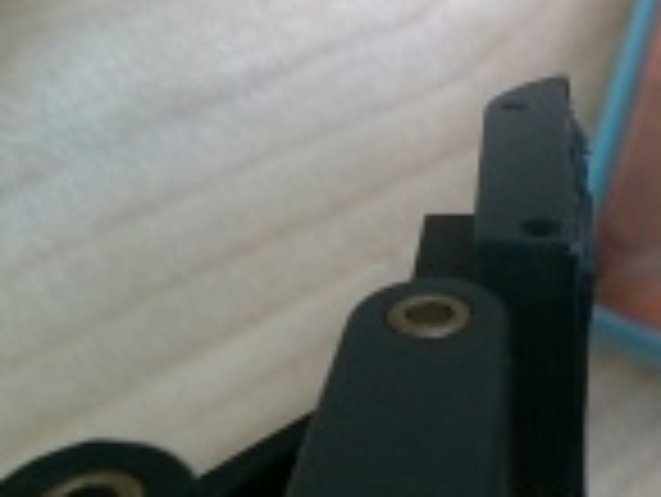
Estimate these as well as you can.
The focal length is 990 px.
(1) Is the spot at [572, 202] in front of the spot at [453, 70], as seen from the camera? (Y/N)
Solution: Y
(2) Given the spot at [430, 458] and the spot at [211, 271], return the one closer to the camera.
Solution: the spot at [430, 458]
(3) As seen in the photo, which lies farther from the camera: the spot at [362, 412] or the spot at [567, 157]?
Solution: the spot at [567, 157]
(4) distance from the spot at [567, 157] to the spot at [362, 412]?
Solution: 0.036m
